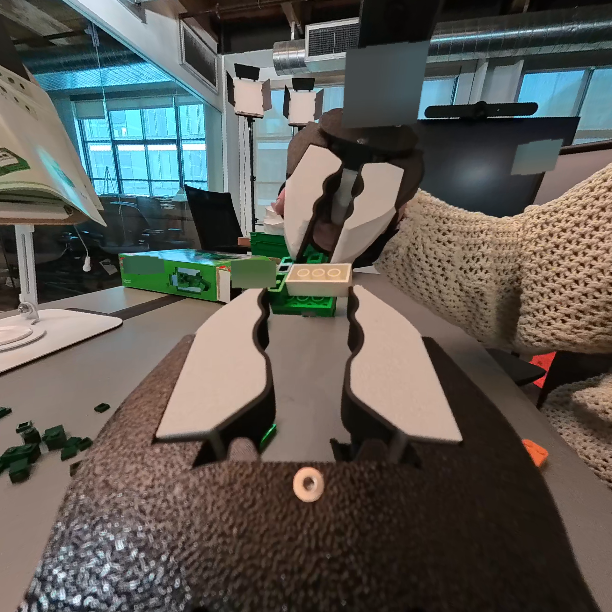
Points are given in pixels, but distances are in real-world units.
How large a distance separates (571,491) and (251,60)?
5.04m

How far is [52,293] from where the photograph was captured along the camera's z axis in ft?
7.92

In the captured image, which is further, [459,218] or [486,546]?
[459,218]

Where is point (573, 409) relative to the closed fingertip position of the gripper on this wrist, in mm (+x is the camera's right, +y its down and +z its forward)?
(271, 114, 116)

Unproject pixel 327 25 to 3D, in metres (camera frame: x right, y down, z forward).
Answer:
(0.239, -3.121, 2.852)

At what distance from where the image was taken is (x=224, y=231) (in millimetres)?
1637

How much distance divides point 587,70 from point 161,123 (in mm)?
5998

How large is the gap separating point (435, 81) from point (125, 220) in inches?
175.62

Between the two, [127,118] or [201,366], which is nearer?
[201,366]

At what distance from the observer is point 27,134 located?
32.3cm

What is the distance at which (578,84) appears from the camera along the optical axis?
307.7 centimetres

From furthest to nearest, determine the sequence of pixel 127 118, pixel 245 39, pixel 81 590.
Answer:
pixel 127 118, pixel 245 39, pixel 81 590

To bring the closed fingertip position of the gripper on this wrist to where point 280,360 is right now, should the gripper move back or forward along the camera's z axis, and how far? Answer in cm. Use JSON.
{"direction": "forward", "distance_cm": 18.3}

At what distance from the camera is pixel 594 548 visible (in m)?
0.15

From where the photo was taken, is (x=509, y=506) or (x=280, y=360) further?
(x=280, y=360)

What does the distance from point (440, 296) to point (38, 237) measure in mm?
3294

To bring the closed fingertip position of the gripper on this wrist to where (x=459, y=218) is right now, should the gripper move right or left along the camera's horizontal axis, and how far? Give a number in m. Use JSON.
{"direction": "right", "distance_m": 0.162}

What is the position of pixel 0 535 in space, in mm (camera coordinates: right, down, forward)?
(-162, 122, 136)

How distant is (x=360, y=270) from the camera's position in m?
1.01

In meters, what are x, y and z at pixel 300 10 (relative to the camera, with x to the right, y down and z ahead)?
(-0.070, -3.491, 3.039)

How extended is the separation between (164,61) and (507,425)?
4.26 metres

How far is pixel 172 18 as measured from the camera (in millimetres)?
2864

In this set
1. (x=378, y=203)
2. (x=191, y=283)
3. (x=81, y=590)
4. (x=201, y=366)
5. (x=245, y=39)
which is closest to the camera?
(x=81, y=590)

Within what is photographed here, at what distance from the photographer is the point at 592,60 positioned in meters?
2.89

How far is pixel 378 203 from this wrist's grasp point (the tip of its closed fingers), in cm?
6.7

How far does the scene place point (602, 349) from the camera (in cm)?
25.0

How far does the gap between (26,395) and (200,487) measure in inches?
12.25
